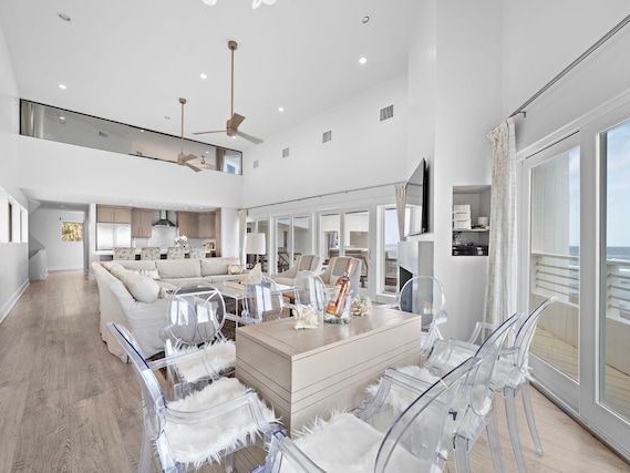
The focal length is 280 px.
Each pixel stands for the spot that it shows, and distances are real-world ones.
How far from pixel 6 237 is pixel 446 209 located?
7.03 metres

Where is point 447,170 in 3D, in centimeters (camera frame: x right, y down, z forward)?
(148, -75, 324)

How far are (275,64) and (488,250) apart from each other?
15.3 feet

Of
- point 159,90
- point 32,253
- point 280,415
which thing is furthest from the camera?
point 32,253

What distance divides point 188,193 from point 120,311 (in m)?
6.41

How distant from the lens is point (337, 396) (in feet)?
4.86

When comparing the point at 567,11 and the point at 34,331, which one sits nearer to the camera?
the point at 567,11

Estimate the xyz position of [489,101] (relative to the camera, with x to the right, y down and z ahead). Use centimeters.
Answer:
(193, -150, 322)

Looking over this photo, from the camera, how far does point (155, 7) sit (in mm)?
3784

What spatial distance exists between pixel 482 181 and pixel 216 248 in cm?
863

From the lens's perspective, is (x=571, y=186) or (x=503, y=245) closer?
(x=571, y=186)

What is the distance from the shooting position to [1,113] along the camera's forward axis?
428 centimetres

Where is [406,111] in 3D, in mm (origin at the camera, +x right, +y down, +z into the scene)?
(1678, -2298, 5273)

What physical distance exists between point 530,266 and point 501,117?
5.38 feet

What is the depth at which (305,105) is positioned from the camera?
6773mm

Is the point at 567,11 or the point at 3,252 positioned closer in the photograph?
the point at 567,11

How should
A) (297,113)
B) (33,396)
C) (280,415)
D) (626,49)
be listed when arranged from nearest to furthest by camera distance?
(280,415) < (626,49) < (33,396) < (297,113)

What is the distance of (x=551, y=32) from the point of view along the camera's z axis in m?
2.47

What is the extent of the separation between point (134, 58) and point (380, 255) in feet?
19.3

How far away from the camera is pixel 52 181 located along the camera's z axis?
6.52 m

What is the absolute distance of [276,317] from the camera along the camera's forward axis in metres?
3.05

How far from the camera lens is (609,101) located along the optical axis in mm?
1900

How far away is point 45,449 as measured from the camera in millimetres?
1693
